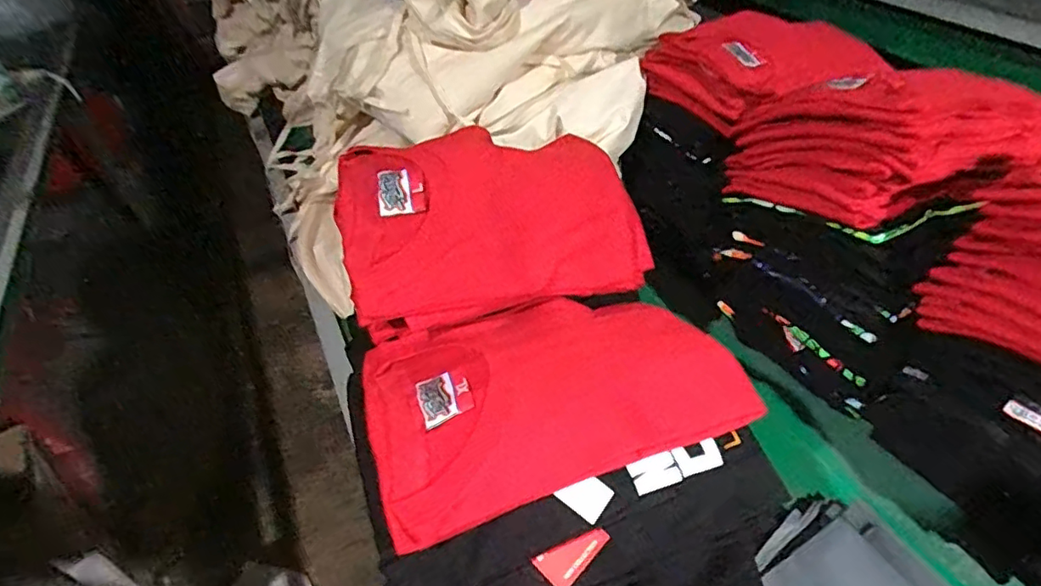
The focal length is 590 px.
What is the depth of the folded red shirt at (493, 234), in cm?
56.6
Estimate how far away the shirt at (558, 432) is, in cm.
46.1
